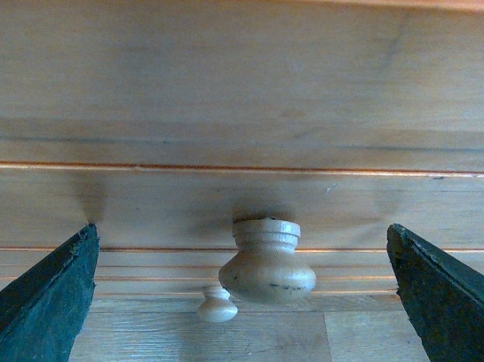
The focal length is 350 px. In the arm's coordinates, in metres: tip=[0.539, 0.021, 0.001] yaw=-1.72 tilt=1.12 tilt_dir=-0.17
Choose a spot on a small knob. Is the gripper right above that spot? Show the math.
Small knob: pixel (218, 309)
Spot straight below the gripper: (235, 232)
Gap right in the picture ~ 0.004 m
Gap up in the picture ~ 0.004 m
Picture right, in the arm's axes = (cos(yaw), sin(yaw)) = (cos(-1.72), sin(-1.72)) = (-0.149, -0.989)
Picture up, in the arm's axes = (-sin(yaw), cos(yaw)) = (0.989, -0.149)
Move = gap right * picture right + gap up * picture up = 0.004 * (-0.149, -0.989) + 0.004 * (0.989, -0.149) = (0.003, -0.005) m
Goal = tip + move = (0.539, 0.021) + (0.003, -0.005) = (0.542, 0.016) m
Distance to move = sqrt(0.003**2 + (-0.005)**2) = 0.006 m
Lined up (within 0.02 m)? 0.006 < 0.02, so yes
